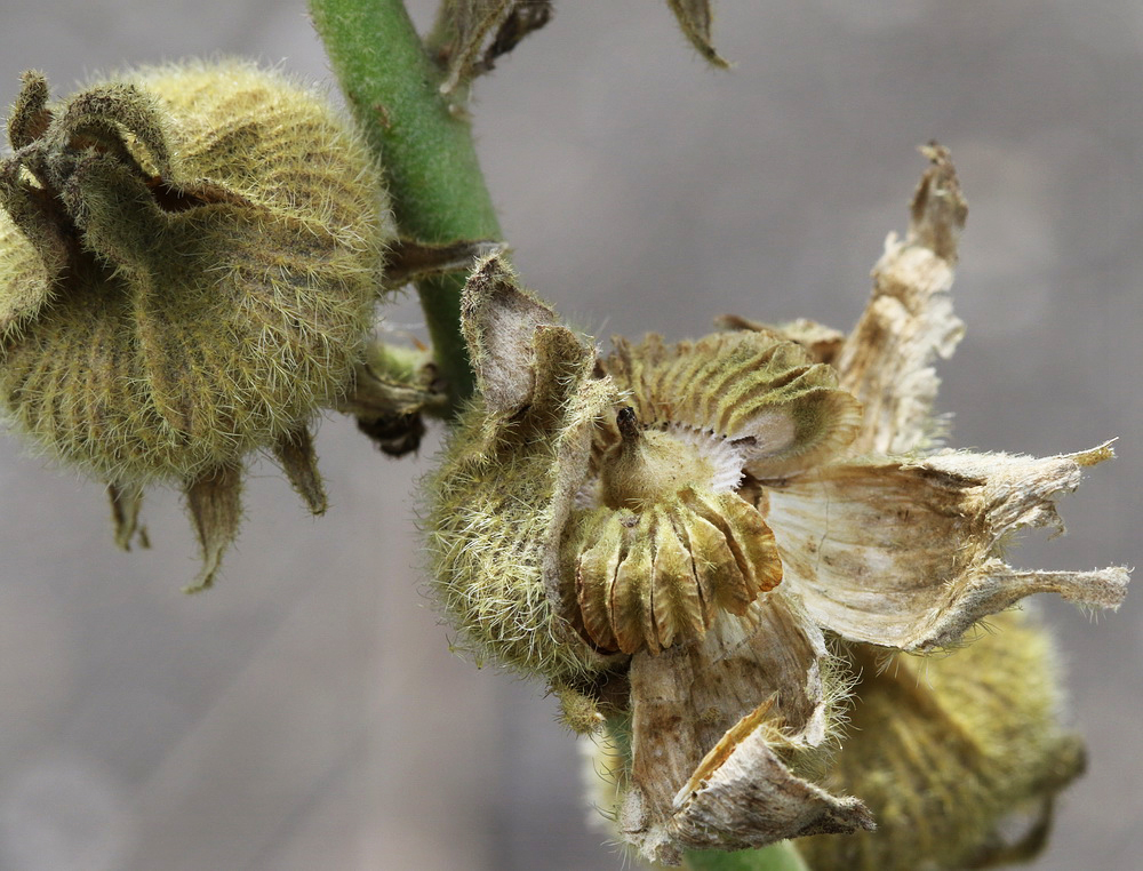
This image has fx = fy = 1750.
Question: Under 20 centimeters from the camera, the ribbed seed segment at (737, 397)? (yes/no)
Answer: Yes

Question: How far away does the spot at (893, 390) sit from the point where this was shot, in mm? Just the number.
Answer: 108

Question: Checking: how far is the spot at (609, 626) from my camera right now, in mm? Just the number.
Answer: 91

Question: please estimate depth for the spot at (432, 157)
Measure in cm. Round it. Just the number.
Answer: 10

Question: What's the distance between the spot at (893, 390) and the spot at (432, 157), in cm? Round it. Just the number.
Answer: 3

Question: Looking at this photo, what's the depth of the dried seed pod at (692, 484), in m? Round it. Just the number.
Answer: 0.09

